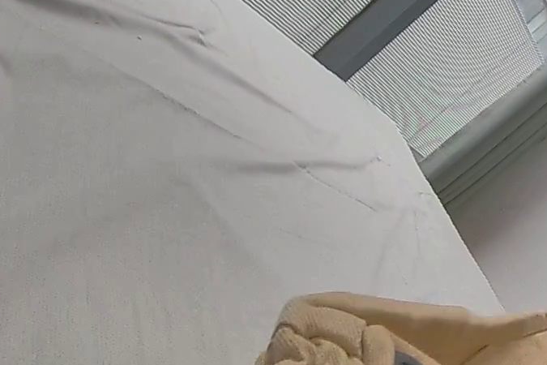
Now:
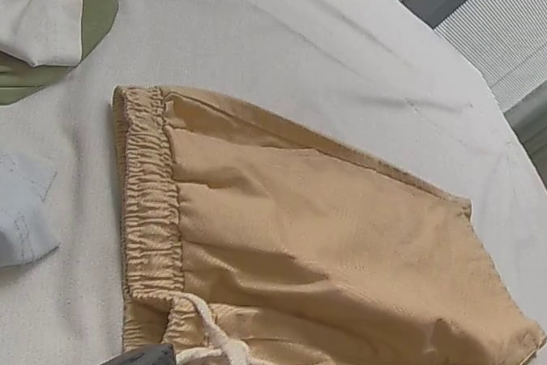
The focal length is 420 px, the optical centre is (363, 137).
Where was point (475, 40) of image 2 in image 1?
[397, 83]
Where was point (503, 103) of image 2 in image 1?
[422, 149]
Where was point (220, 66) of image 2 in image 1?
[85, 144]
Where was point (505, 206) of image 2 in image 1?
[411, 260]
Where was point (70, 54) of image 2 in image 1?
out of view
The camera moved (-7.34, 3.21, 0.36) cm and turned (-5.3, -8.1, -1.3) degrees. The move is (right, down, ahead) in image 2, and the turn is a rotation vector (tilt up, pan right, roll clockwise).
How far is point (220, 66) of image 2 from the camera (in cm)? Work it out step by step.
In image 1: (85, 144)
Lens distortion: too large to triangulate
Depth ≈ 36.8 cm
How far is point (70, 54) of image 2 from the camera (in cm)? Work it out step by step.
In image 1: out of view, so can't triangulate
Depth ≈ 23.3 cm
